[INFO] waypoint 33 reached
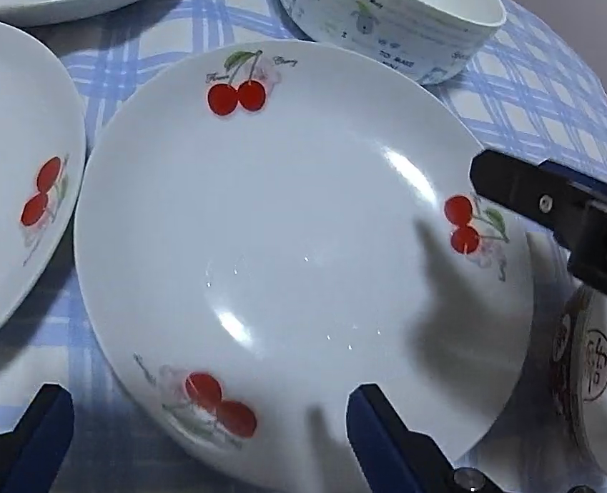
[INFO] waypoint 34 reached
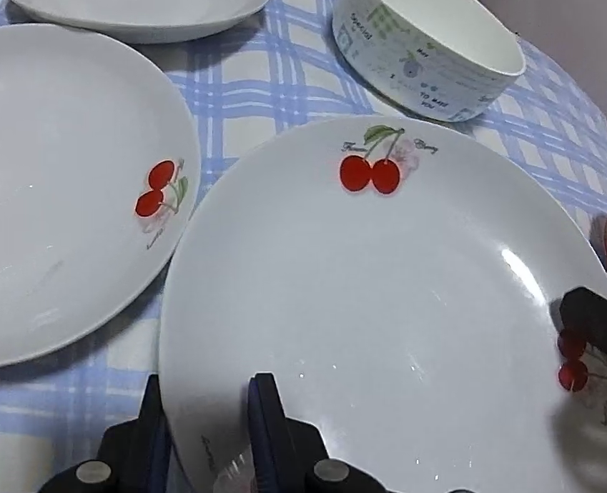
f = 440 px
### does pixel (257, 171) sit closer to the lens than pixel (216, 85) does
yes

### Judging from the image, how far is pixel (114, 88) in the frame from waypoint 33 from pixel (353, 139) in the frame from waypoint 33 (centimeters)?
11.7

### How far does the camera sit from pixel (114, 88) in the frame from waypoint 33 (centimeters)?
18.4

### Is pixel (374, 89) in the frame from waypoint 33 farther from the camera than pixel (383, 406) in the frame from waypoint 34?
yes

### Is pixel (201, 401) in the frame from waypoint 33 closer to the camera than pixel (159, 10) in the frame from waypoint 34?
yes

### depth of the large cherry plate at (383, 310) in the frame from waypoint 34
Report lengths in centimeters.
16.6

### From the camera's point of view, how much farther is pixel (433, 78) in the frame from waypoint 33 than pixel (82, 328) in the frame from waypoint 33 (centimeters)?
11.4

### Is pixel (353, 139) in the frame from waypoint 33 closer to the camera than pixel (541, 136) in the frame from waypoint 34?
yes

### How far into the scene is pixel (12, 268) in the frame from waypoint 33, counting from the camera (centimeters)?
12.9

